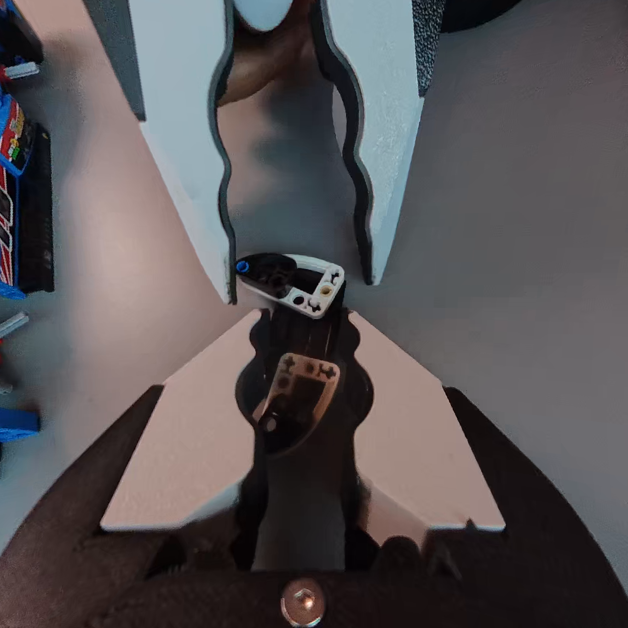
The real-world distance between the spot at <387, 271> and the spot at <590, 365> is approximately 86 millimetres.
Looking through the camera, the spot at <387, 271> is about 165 millimetres away.
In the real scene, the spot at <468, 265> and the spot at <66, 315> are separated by 180 millimetres, point to point.
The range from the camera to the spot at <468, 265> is 163 millimetres.
